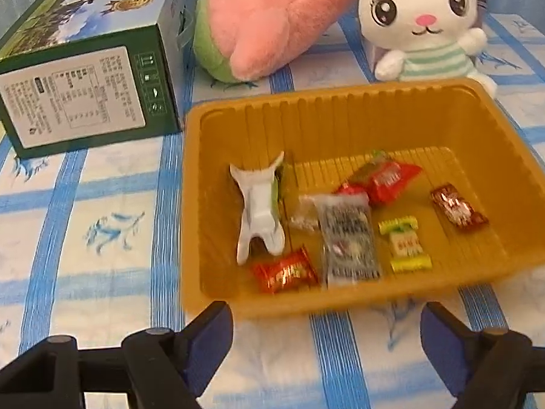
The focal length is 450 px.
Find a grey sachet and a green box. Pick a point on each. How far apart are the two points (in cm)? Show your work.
Grey sachet: at (348, 242), depth ≈ 33.1 cm
Green box: at (97, 72), depth ≈ 38.3 cm
Offset in the image plane ≈ 28.2 cm
Depth offset = 38.3 - 33.1 = 5.2 cm
Straight-line distance = √(offset in the image plane² + depth offset²) = √(28.2² + 5.2²) = 28.7 cm
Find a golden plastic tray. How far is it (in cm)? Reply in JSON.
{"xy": [333, 97], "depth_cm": 39.2}
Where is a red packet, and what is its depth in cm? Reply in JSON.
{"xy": [384, 181], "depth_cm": 35.3}
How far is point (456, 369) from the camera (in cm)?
10.3
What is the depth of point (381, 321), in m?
0.319
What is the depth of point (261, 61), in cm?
43.2
